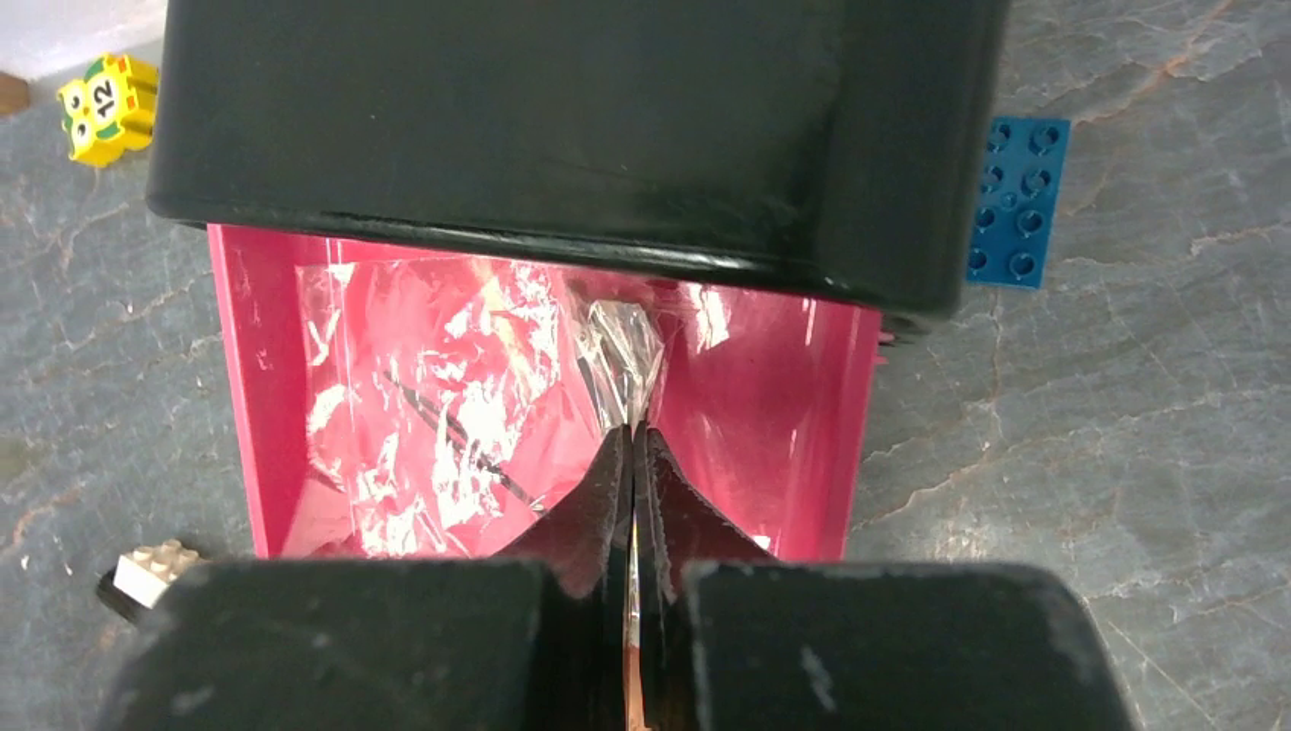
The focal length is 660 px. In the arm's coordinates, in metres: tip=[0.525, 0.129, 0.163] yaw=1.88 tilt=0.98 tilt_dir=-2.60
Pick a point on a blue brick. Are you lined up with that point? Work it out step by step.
Blue brick: pixel (1019, 200)
Spot straight below the gripper: (748, 422)
Offset right in the image ≈ 0.106 m
Offset up in the image ≈ 0.085 m
Image right, in the arm's axes = (cos(yaw), sin(yaw)) = (cos(1.88), sin(1.88)) = (-0.304, 0.953)
Image up, in the arm's axes = (-sin(yaw), cos(yaw)) = (-0.953, -0.304)
Move = offset right · image right + offset up · image up = 0.106 · (-0.304, 0.953) + 0.085 · (-0.953, -0.304) = (-0.113, 0.075) m
New position = tip + move = (0.525, 0.129) + (-0.113, 0.075) = (0.412, 0.204) m
Distance to move = √((-0.113)² + 0.075²) = 0.136 m
Lined up (within 0.02 m)? 0.136 ≥ 0.02, so no
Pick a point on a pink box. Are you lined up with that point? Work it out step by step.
Pink box: pixel (251, 396)
Spot straight below the gripper: (748, 422)
Offset right in the image ≈ -0.121 m
Offset up in the image ≈ 0.010 m
Image right, in the arm's axes = (cos(yaw), sin(yaw)) = (cos(1.88), sin(1.88)) = (-0.304, 0.953)
Image up, in the arm's axes = (-sin(yaw), cos(yaw)) = (-0.953, -0.304)
Move = offset right · image right + offset up · image up = -0.121 · (-0.304, 0.953) + 0.010 · (-0.953, -0.304) = (0.027, -0.118) m
New position = tip + move = (0.525, 0.129) + (0.027, -0.118) = (0.552, 0.011) m
Distance to move = √(0.027² + (-0.118)²) = 0.121 m
Lined up (within 0.02 m)? 0.121 ≥ 0.02, so no
